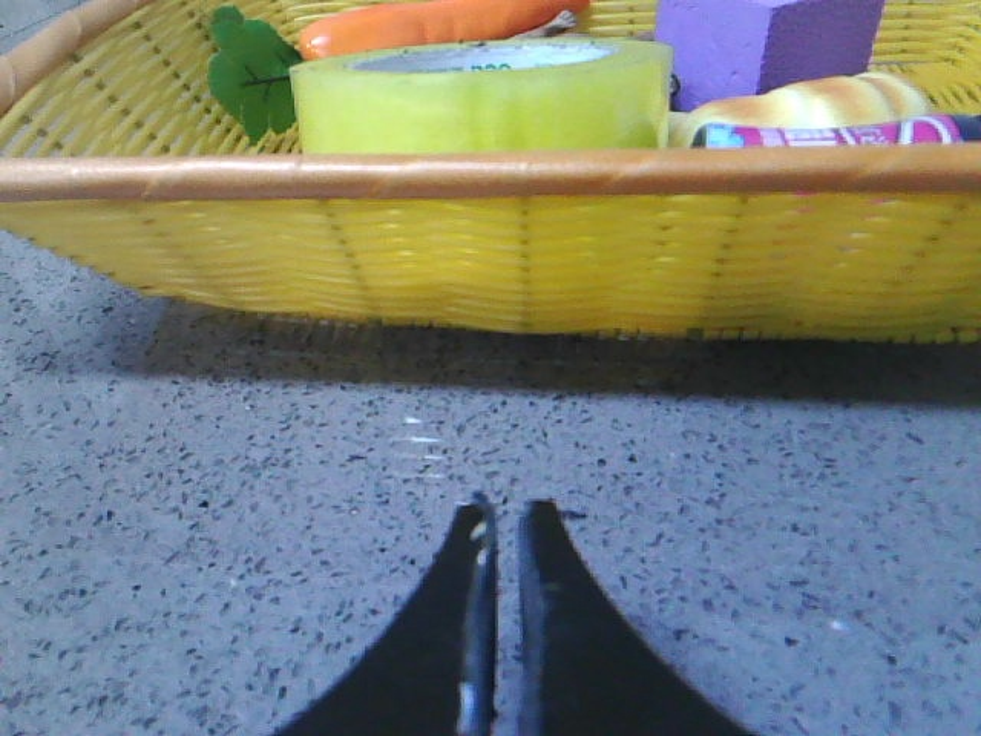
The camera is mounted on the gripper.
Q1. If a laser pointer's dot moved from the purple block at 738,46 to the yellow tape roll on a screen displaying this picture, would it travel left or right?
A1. Left

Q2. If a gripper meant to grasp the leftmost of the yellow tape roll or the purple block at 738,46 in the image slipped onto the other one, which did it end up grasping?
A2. The purple block

